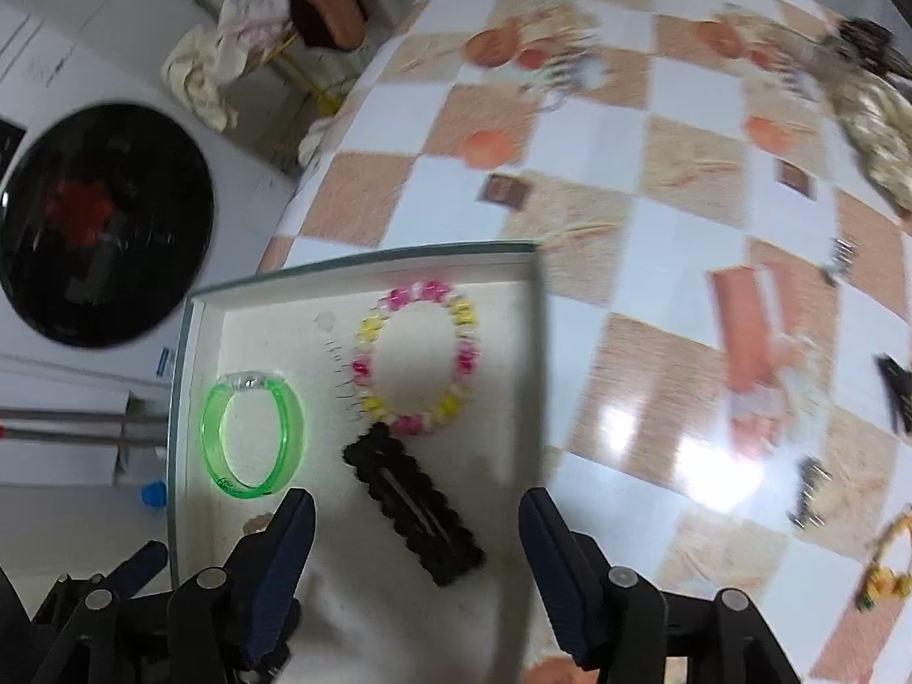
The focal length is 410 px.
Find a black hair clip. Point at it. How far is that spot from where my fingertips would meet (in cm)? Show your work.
Where the fingertips would meet: pixel (419, 507), depth ≈ 12.9 cm
Black hair clip: pixel (431, 529), depth ≈ 17.9 cm
Ahead = object depth - fingertip depth = 17.9 - 12.9 = 5.0 cm
Right of the fingertips ≈ 0.6 cm
Down from the fingertips ≈ 2.5 cm
Straight-line distance = √(ahead² + right² + down²) = √(5.0² + 0.6² + 2.5²) = 5.6 cm
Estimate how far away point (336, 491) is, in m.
0.20
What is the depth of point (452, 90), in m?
0.21
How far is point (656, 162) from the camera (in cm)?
16.4
